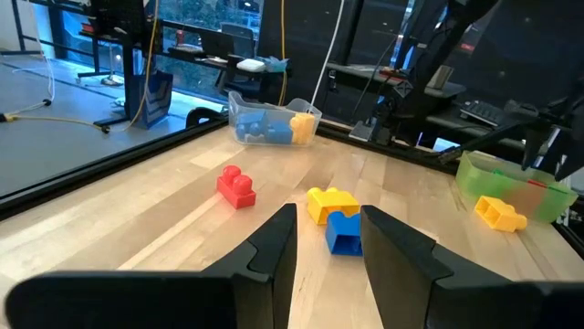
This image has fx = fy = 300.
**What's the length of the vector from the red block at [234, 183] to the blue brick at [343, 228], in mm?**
164

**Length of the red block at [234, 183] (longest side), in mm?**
65

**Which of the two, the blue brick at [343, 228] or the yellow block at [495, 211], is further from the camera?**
yellow block

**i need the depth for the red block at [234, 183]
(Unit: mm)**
419

